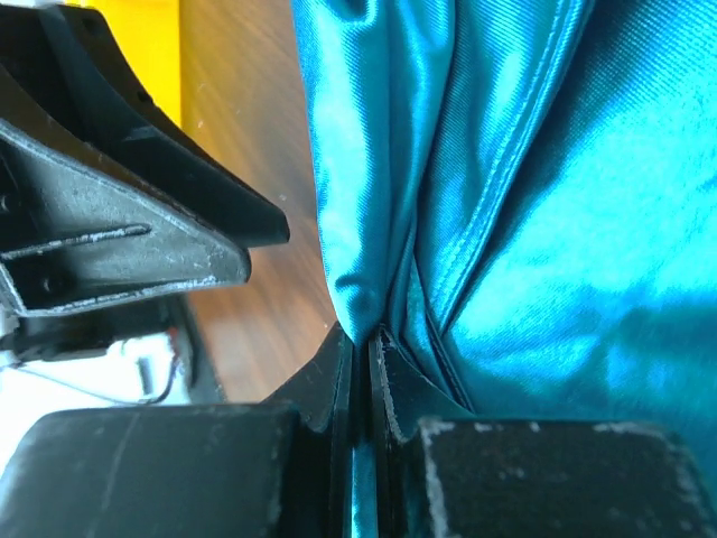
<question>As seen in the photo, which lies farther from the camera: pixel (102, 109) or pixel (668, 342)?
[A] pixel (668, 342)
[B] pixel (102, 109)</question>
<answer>B</answer>
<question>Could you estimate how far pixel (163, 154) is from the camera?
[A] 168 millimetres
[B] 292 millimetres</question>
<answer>A</answer>
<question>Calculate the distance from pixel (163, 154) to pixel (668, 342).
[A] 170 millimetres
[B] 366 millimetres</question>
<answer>A</answer>
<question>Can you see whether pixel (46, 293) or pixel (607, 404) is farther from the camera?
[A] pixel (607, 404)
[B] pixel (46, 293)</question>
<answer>B</answer>
